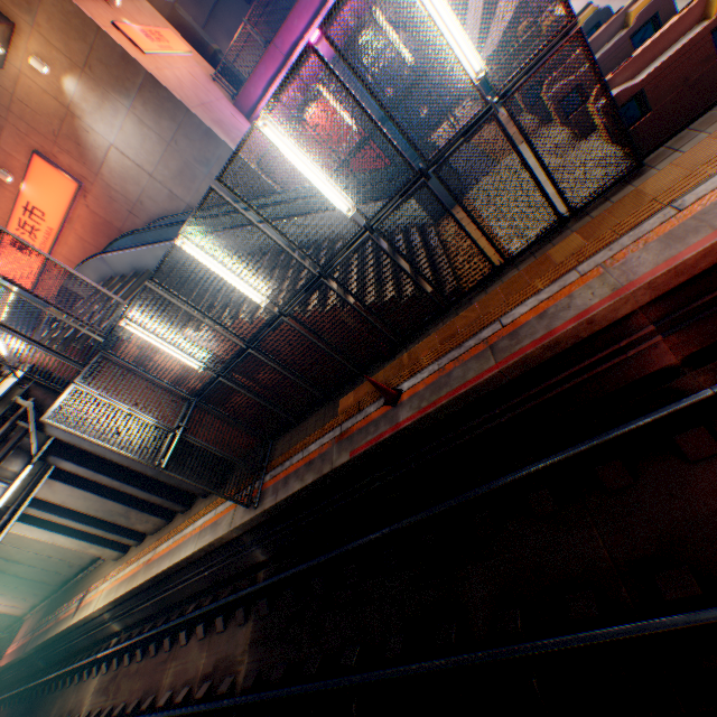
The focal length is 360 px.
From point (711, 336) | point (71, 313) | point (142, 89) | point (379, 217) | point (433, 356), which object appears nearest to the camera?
point (711, 336)

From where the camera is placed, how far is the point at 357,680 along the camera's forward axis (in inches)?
217

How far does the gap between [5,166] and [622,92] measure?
64.5ft

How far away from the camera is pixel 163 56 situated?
43.9 feet

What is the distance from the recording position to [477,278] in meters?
7.52

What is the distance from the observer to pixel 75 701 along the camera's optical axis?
13.6 meters

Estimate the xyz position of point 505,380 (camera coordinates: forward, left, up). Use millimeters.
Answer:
(5910, -2429, -360)

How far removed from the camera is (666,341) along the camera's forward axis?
5.09 metres

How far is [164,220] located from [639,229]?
1556 cm

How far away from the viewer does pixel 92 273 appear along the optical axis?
1177 centimetres

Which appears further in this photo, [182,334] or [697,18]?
[182,334]

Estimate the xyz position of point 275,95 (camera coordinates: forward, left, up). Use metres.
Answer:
(5.23, 1.22, 3.84)

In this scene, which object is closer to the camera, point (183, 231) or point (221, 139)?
point (183, 231)

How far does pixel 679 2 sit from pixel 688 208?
6772 millimetres

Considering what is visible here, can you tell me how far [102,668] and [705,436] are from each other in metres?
19.8

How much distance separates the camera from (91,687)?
43.7 ft

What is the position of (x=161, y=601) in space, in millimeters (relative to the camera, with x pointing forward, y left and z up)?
(12492, 6851, -8452)

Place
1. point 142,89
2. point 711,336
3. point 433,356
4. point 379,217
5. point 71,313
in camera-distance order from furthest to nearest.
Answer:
point 142,89 → point 71,313 → point 433,356 → point 379,217 → point 711,336

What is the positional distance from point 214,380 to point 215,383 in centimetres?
15

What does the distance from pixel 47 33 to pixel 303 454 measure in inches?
603

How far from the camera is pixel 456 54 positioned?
16.0 ft

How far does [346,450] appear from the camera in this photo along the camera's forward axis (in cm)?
760

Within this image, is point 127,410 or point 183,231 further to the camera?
point 127,410
